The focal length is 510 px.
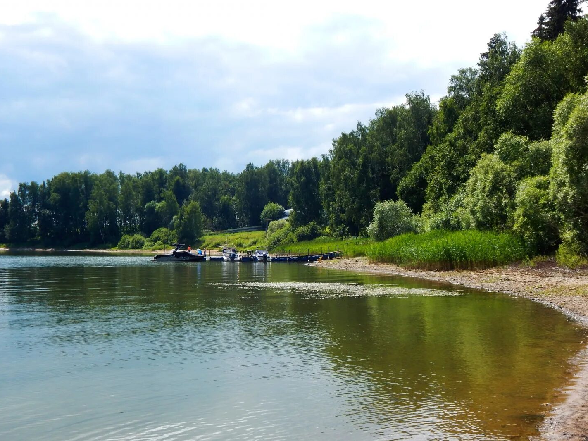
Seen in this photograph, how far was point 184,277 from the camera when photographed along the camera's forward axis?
53864mm

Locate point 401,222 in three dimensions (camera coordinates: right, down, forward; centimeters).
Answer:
(1437, 22, 6823)

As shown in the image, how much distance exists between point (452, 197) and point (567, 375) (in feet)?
184

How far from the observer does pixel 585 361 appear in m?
14.1

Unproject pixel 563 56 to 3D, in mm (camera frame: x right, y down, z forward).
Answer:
(27188, -16566, 50840)

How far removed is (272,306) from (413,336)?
36.2ft

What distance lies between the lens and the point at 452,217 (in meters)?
57.1

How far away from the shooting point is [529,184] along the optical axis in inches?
1545

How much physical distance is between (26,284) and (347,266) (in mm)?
34817

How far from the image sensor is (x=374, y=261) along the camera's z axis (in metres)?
60.5

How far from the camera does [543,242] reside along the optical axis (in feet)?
128

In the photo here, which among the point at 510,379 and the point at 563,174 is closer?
the point at 510,379

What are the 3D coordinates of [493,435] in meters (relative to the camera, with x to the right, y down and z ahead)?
(3.70, 3.99, 9.38)

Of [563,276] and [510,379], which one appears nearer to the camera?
[510,379]

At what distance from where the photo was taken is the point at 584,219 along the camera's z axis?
111 ft

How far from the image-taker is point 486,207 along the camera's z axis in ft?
152

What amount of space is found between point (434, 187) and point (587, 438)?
2568 inches

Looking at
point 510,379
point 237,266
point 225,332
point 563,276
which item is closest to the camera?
point 510,379

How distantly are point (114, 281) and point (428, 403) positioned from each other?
4085 cm

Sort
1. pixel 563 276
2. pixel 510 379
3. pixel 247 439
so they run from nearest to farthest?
pixel 247 439, pixel 510 379, pixel 563 276

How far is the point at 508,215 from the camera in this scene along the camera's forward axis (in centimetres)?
4371

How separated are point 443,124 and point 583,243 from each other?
151 ft

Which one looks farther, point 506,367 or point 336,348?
point 336,348
